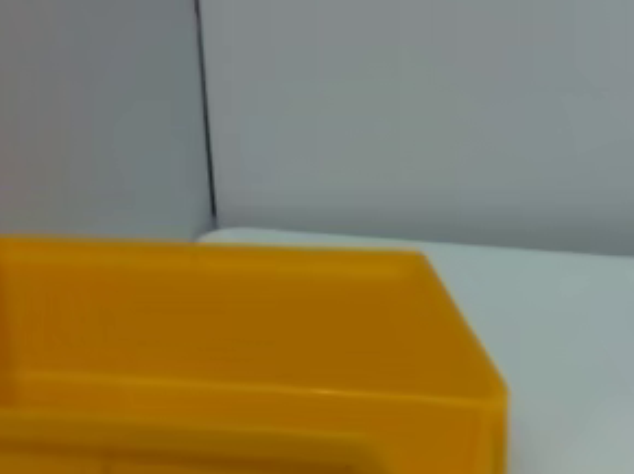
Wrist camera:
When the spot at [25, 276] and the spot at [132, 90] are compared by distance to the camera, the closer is the spot at [25, 276].
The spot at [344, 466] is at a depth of 40.2 cm.
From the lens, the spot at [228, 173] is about 85.8 cm away.
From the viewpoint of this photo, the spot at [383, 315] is 52.2 cm away.
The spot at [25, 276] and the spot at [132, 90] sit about 21.8 cm from each other.
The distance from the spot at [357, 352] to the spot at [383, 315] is 2.0 cm.
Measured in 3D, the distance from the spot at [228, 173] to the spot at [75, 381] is 32.2 cm.
